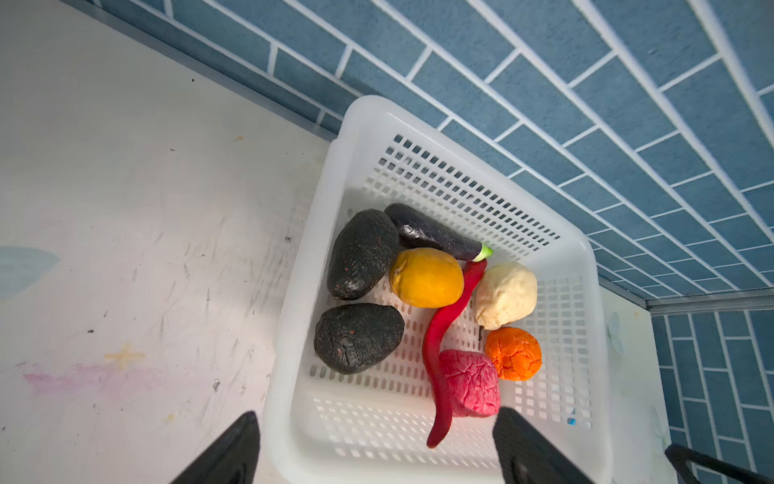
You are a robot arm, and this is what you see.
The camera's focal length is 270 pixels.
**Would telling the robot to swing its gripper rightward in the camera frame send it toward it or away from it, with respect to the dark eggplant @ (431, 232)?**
toward it

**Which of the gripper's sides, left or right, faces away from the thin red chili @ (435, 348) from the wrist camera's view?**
left

